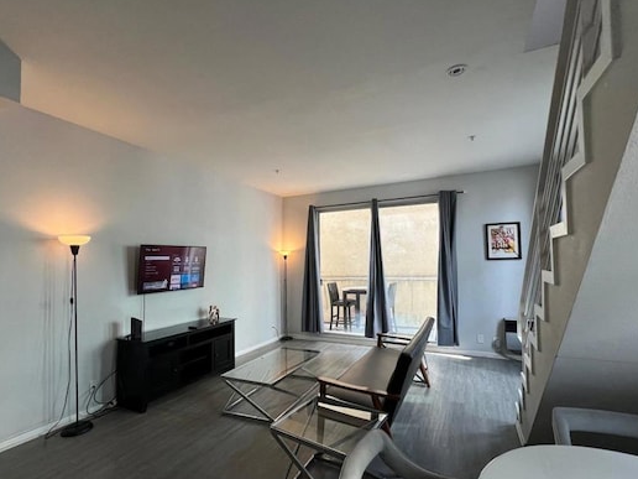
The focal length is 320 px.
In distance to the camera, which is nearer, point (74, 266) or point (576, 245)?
point (576, 245)

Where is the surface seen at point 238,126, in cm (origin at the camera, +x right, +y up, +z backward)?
(-75, 104, -303)

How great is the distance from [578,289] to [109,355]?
12.1 feet

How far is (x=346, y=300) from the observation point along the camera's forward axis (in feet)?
19.7

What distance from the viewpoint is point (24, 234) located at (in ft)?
8.43

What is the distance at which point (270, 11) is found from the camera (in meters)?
1.70

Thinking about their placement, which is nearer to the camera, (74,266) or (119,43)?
(119,43)

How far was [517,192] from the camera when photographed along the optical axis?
4.53m

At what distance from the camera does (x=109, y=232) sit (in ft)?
10.5

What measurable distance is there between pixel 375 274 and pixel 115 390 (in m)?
3.70

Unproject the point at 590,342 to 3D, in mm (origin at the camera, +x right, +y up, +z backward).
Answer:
(1202, -457, -1437)

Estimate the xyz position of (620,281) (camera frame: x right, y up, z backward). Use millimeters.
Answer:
(1048, -148, -1139)

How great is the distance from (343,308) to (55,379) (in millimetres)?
4424

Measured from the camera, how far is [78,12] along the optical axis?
5.47 feet

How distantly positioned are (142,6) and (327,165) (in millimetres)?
2773

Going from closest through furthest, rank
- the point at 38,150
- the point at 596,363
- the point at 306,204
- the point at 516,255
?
the point at 596,363
the point at 38,150
the point at 516,255
the point at 306,204

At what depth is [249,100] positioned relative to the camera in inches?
101

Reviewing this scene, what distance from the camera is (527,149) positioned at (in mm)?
3818

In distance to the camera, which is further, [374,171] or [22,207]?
[374,171]

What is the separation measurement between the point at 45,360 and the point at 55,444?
0.66 m

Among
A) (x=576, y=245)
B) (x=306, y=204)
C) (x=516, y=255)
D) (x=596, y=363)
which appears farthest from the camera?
(x=306, y=204)

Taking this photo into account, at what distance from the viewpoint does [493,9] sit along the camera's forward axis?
67.2 inches

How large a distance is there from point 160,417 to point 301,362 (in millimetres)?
1380
